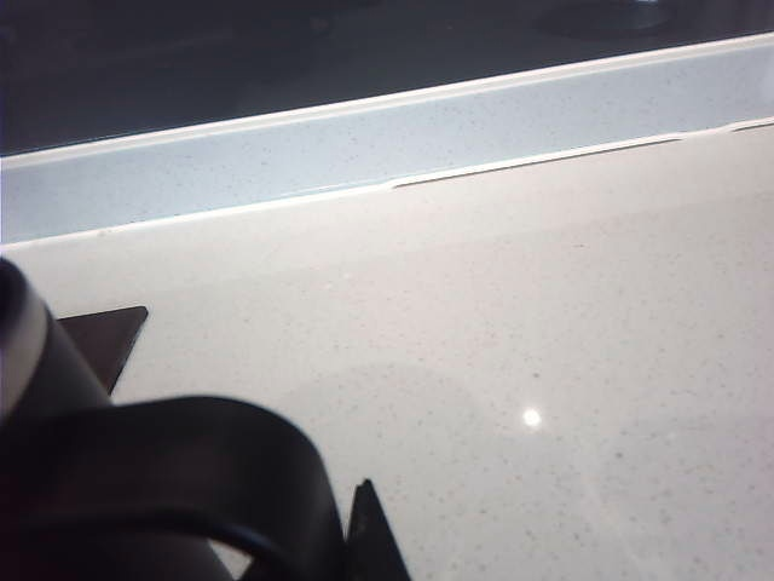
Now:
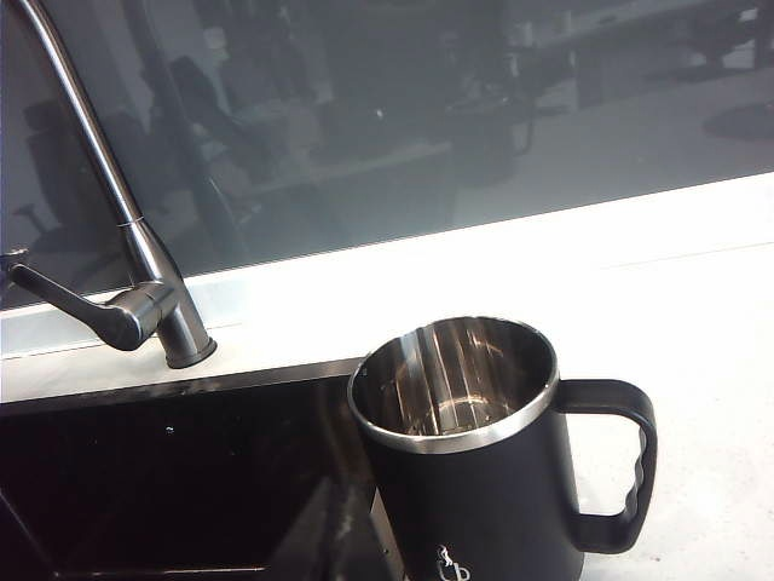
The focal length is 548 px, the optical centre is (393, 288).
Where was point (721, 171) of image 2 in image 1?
[551, 52]
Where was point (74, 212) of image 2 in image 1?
out of view
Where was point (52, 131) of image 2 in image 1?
out of view
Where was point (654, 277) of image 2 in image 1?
[468, 196]
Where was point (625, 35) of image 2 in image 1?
out of view
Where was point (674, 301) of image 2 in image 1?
[489, 228]
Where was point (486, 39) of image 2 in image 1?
out of view
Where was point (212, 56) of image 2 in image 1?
out of view
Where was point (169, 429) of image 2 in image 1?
out of view
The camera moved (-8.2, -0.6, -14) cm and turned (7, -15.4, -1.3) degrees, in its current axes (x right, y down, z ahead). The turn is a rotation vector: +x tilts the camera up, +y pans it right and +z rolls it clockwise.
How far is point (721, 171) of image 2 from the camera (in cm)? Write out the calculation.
In image 1: (551, 52)
Lens distortion: small
With the camera's turn undone = (551, 52) rotated by (-7, 15.4, 1.3) degrees = (722, 110)
Disparity in y = 110 - 171 = -61 px
Pixels from centre = 110 - 288 = -178 px
Depth = (focal length × move down - pixels from centre × move ahead) / disparity = (548 × (-0.6) - (-178) × (-14)) / (-61) = (-328.8 - 2492) / (-61) = -2820.8 / (-61) = 46.2 cm
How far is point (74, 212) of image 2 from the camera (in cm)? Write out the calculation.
In image 1: out of view, so can't triangulate
Estimated depth ≈ 56.8 cm
